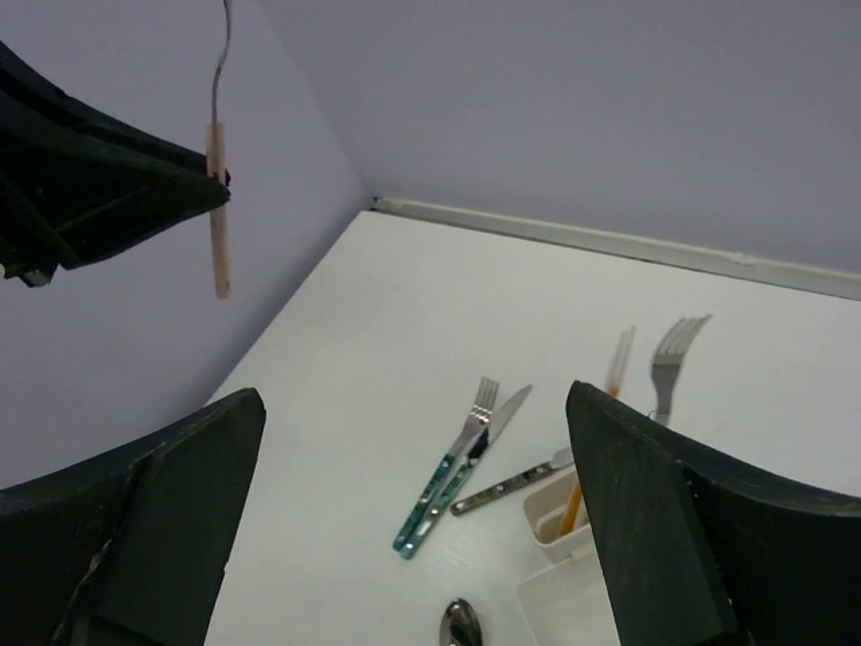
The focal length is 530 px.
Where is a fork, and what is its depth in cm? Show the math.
Position in the image: (476, 423)
Endpoints: (418, 524), (496, 381)
Size in the image = √((496 − 418)² + (524 − 381)²) = 163 px
Real size ≈ 18.6 cm
Distance = focal length × real size ÷ size in the image = 530 × 18.6 ÷ 163 = 60.5 cm
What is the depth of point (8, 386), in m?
0.618
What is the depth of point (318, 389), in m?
0.734
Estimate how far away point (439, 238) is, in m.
0.836
